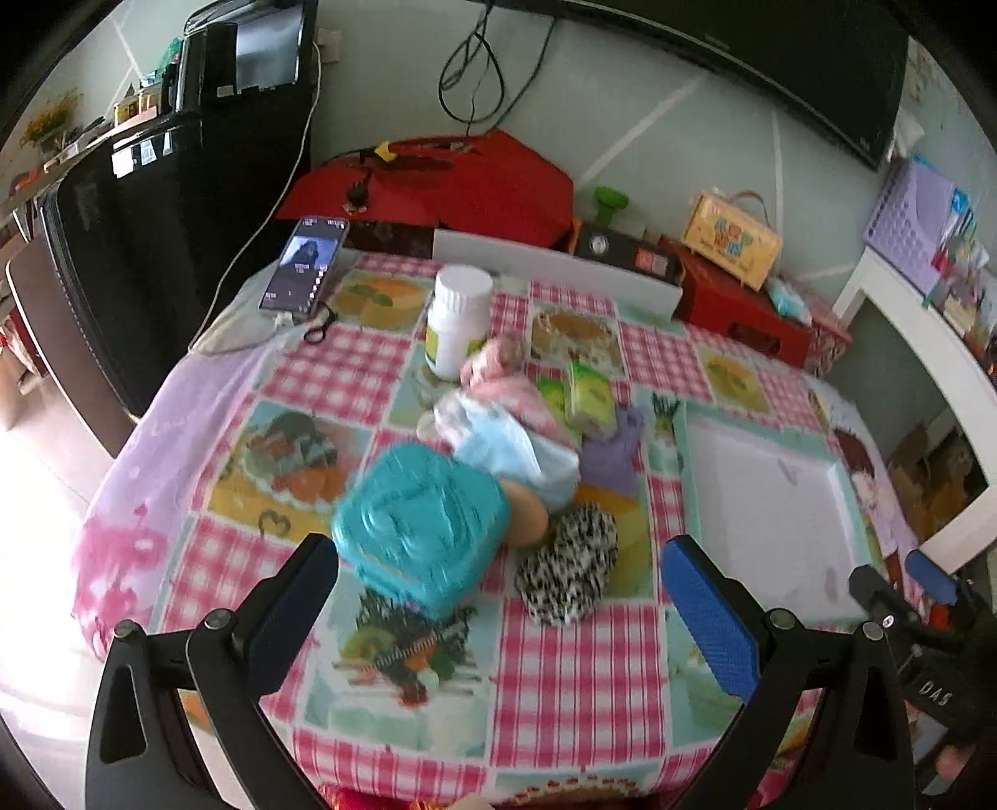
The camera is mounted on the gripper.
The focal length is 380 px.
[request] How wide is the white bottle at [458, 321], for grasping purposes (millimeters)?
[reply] Roughly 57 mm
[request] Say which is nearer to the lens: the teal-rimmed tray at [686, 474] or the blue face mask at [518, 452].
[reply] The blue face mask
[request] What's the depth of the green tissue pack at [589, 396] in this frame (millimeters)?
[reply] Roughly 321 mm
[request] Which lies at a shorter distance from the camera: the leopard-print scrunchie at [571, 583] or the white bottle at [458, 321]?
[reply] The leopard-print scrunchie
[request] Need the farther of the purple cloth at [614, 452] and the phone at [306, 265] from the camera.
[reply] The phone
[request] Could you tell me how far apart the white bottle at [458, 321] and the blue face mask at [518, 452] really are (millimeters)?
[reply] Roughly 142 mm
